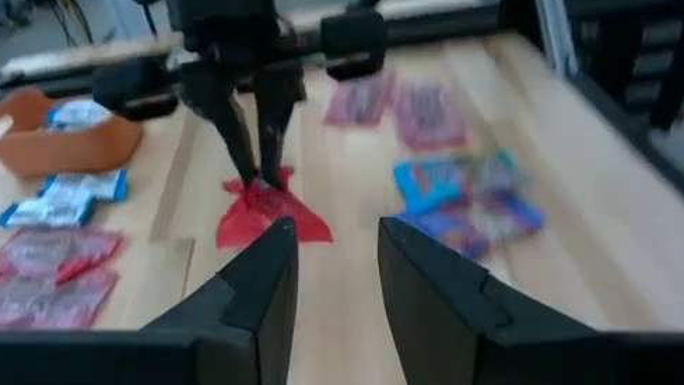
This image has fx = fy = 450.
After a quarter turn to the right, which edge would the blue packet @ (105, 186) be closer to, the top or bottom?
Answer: Top
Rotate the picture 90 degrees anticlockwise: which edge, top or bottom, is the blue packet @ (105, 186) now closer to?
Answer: Bottom
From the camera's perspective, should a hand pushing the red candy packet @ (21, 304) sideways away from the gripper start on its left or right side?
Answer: Right
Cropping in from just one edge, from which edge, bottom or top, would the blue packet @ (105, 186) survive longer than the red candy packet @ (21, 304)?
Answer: Bottom
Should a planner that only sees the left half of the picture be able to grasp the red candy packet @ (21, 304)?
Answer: Yes
